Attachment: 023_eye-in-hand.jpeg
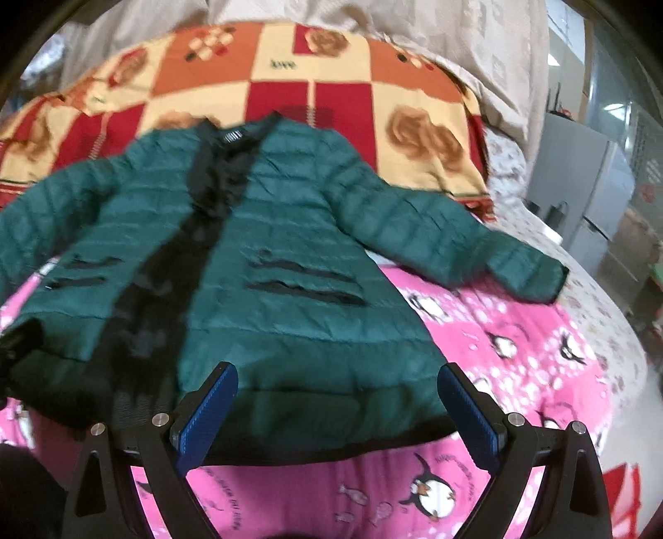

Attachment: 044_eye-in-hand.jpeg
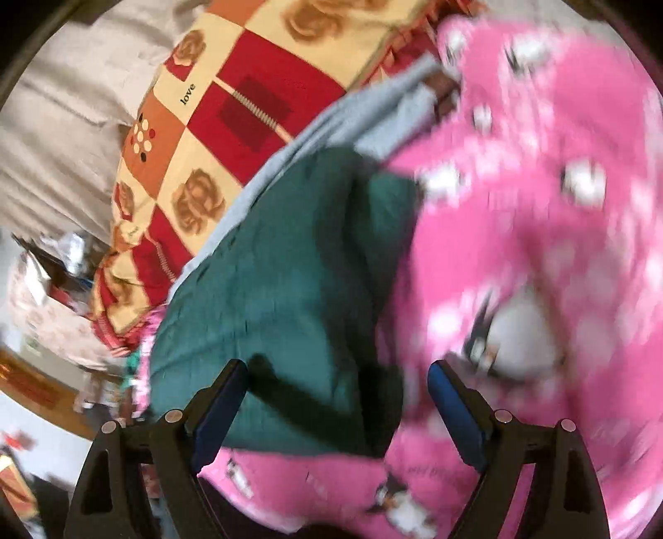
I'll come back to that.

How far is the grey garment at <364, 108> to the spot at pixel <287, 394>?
Around 35.3 cm.

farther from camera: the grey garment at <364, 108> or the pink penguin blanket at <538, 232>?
The grey garment sits farther back.

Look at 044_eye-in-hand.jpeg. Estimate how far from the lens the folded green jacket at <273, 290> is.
About 13.2 cm.

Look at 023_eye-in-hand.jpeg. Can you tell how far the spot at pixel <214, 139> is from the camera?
It's roughly 37.4 cm from the lens.

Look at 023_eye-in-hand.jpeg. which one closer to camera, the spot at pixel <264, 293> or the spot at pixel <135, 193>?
The spot at pixel <264, 293>, by the look of it.

